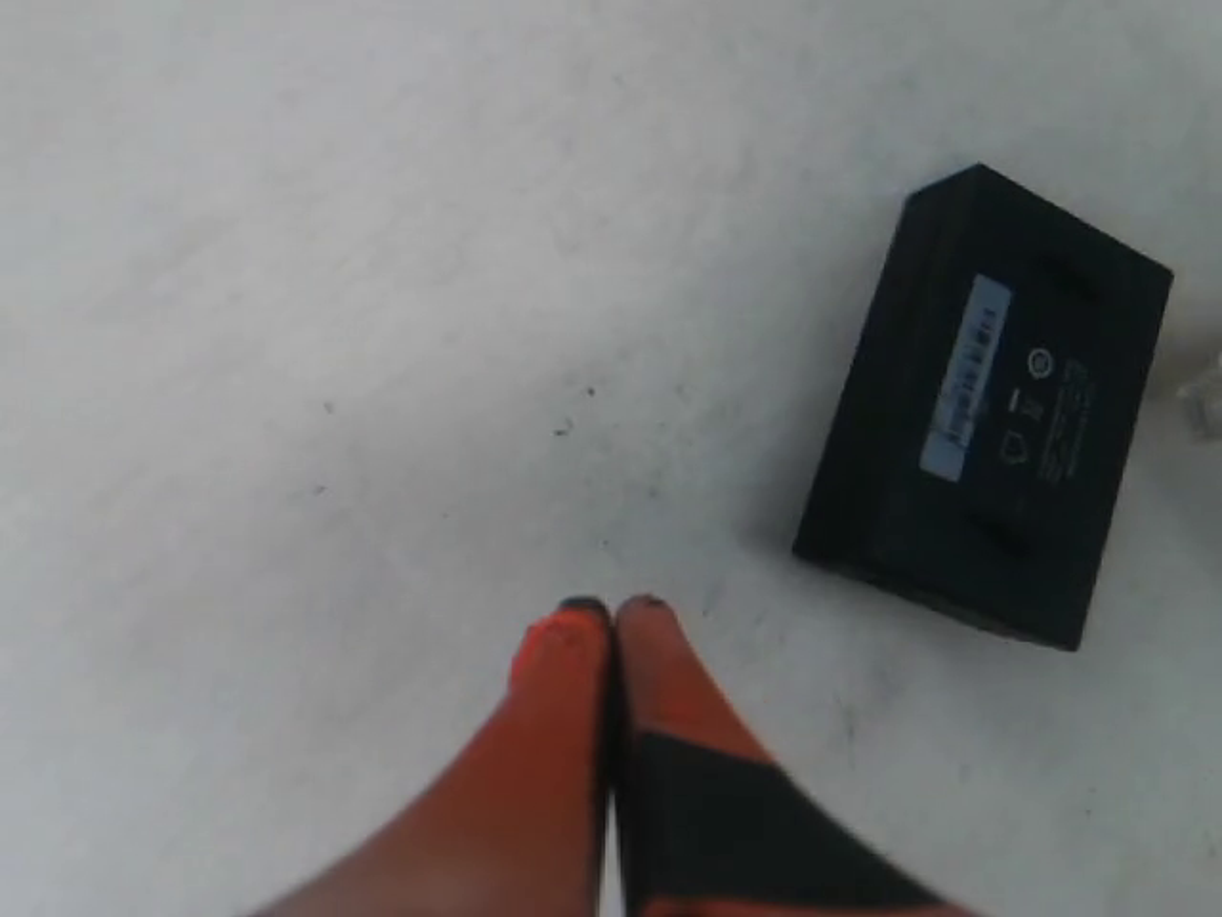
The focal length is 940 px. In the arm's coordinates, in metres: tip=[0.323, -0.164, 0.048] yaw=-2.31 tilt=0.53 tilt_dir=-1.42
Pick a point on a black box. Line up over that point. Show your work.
Black box: pixel (982, 434)
Going straight down, the gripper lands at: (522, 609)
Gap right in the image ≈ 0.080 m
Gap up in the image ≈ 0.031 m
Image right, in the arm's axes = (cos(yaw), sin(yaw)) = (cos(-2.31), sin(-2.31)) = (-0.674, -0.739)
Image up, in the arm's axes = (-sin(yaw), cos(yaw)) = (0.739, -0.674)
Move = gap right × image right + gap up × image up = 0.080 × (-0.674, -0.739) + 0.031 × (0.739, -0.674) = (-0.031, -0.080) m
Target = tip + move = (0.323, -0.164) + (-0.031, -0.080) = (0.292, -0.244) m
Distance to move = √((-0.031)² + (-0.080)²) = 0.086 m
Lined up before moving (within 0.02 m)? 0.086 ≥ 0.02, so no
